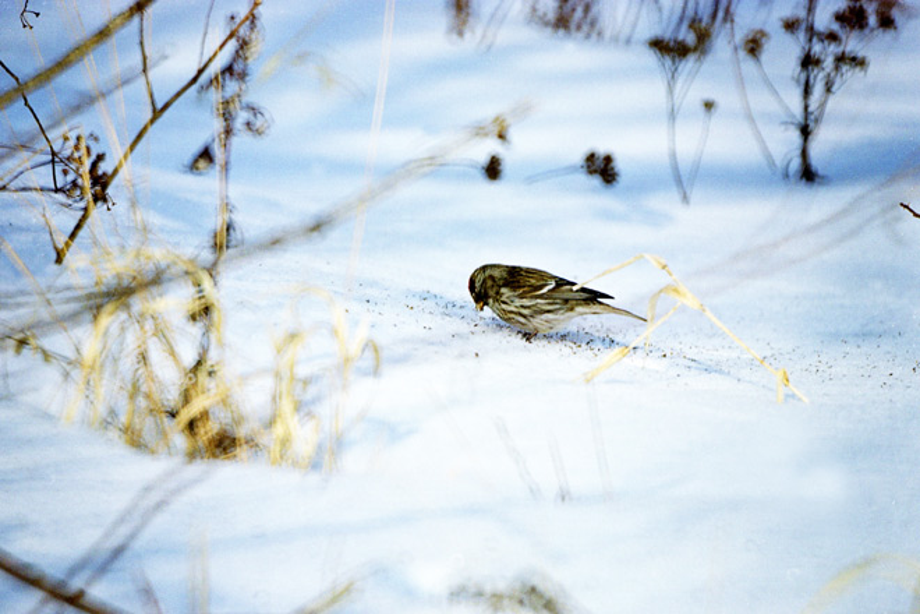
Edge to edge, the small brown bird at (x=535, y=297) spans 4.8 centimeters.
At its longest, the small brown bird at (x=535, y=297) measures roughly 12.3 centimeters.
